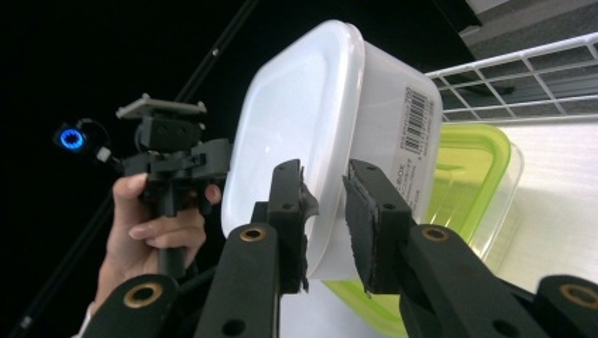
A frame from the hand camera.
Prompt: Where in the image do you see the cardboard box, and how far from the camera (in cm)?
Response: I can't find the cardboard box in this picture.

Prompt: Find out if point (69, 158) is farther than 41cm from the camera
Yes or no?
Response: yes

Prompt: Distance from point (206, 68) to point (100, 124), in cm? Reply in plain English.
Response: They're about 39.6cm apart.

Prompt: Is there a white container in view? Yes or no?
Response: yes

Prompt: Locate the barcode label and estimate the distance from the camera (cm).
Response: (418, 120), 13.2cm

